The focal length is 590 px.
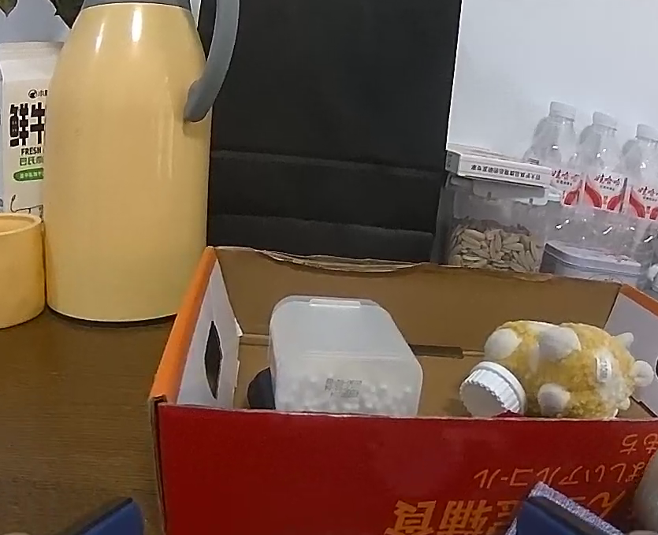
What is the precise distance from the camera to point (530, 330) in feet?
1.074

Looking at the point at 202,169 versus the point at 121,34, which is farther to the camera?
the point at 202,169

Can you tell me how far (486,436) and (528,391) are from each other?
0.121 metres

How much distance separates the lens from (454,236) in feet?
1.939

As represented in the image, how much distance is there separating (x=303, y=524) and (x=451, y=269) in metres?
0.257

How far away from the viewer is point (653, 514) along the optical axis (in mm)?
192

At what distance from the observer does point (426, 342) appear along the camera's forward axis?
43.7 cm

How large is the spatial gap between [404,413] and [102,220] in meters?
0.283

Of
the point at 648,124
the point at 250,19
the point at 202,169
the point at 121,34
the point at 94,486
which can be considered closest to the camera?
the point at 94,486

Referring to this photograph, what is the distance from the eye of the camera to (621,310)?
0.434m

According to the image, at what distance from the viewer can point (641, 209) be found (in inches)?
25.91

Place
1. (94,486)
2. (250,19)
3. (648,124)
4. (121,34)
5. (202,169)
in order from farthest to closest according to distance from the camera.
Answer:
(648,124)
(250,19)
(202,169)
(121,34)
(94,486)

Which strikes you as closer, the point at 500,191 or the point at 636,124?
the point at 500,191

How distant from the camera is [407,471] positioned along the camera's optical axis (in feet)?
0.660

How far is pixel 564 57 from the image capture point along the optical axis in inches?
25.99

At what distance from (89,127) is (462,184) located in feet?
1.133

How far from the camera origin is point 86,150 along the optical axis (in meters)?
0.406

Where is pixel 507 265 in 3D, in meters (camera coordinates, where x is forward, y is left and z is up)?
(0.586, -0.183, 0.005)

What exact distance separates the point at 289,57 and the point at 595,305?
359mm

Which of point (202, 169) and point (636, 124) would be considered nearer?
point (202, 169)

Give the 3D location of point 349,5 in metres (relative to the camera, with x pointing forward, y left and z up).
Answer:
(0.537, -0.019, 0.259)

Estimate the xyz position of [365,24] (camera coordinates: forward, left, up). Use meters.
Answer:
(0.541, -0.034, 0.238)
